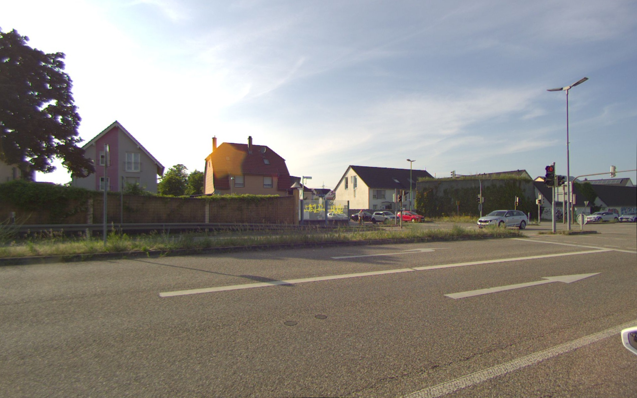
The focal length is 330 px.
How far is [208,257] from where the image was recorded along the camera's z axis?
25.9 ft

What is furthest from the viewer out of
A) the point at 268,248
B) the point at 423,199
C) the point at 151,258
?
the point at 423,199

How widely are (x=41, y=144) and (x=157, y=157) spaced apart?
54.0 ft

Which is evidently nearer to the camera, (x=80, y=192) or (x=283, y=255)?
(x=283, y=255)

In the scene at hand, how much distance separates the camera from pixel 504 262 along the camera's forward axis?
8.25 m

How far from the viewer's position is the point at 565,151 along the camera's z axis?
1918cm

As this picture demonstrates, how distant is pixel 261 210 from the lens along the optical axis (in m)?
22.1

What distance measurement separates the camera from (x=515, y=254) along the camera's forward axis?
30.8ft

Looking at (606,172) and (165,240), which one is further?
(606,172)

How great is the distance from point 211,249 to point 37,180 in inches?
537

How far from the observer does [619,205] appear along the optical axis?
64.4m

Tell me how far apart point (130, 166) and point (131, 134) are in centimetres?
351

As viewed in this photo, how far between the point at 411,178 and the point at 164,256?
64.5 m

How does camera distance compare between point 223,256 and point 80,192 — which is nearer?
point 223,256

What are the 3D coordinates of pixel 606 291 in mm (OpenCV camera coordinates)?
(5002, 1512, 5725)

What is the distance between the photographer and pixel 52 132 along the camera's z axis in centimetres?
2260

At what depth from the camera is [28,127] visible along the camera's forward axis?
17915 mm

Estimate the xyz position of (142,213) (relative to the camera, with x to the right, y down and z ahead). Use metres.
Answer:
(-10.27, 0.66, 18.84)

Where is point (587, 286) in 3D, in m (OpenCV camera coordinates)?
(4.85, 1.49, 5.95)

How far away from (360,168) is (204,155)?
30700mm

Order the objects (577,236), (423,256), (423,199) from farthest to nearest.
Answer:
1. (423,199)
2. (577,236)
3. (423,256)

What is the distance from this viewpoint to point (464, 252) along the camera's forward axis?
961cm

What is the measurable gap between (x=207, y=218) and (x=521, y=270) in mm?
17529
